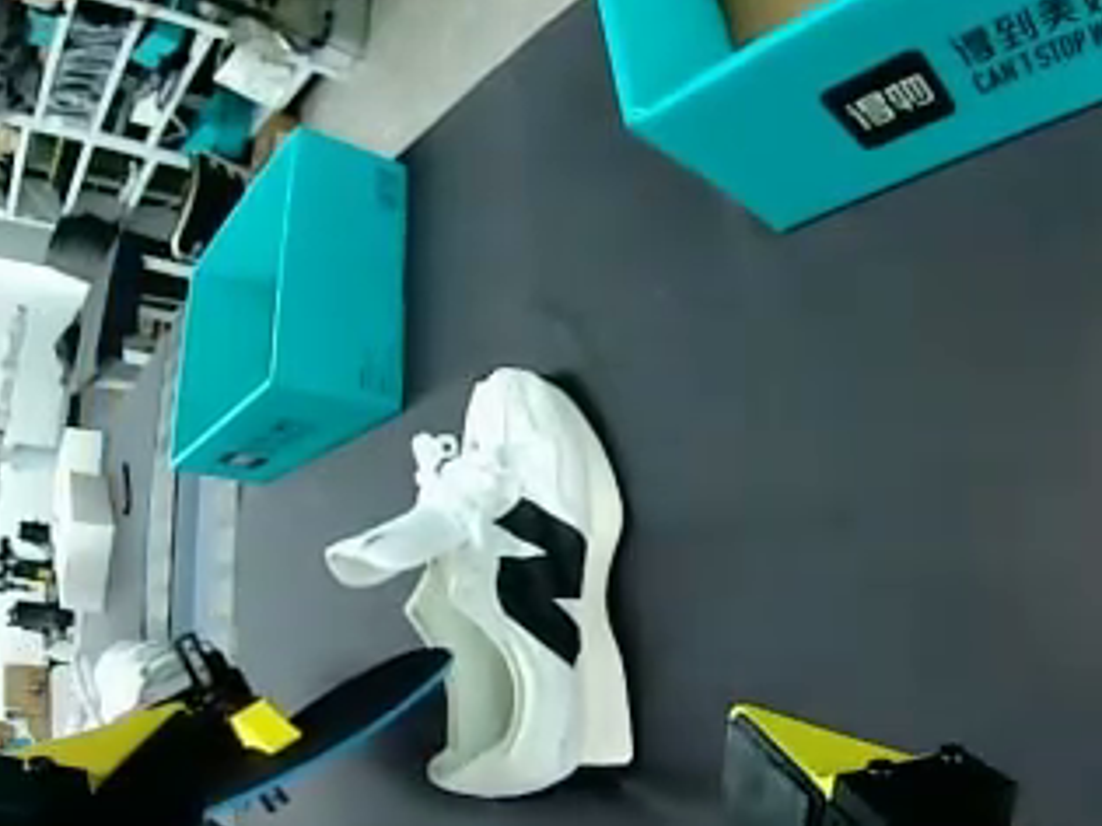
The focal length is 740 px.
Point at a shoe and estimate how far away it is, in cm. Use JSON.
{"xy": [516, 526], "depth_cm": 45.4}
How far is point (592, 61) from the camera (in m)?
0.555
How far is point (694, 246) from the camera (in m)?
0.449
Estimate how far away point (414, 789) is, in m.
0.611
